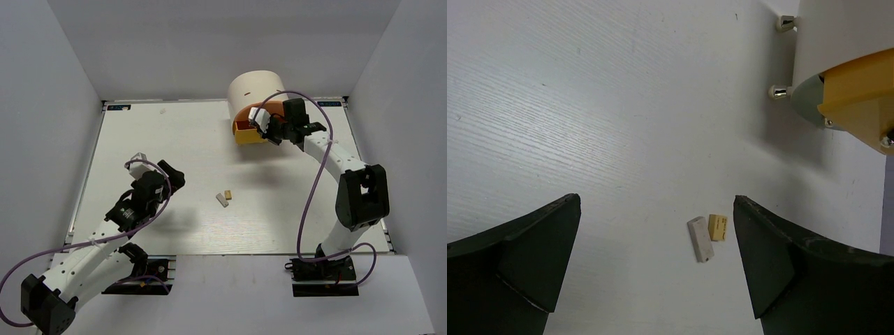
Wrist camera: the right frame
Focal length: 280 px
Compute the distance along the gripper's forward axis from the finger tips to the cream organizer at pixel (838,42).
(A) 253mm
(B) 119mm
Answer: A
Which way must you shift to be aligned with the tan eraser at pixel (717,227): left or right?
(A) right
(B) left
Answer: A
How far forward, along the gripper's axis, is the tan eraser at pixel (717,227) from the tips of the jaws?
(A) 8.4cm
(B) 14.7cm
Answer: A
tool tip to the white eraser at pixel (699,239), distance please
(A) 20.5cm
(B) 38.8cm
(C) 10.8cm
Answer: A
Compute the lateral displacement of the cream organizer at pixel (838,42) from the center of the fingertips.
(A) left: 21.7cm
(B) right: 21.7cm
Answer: B
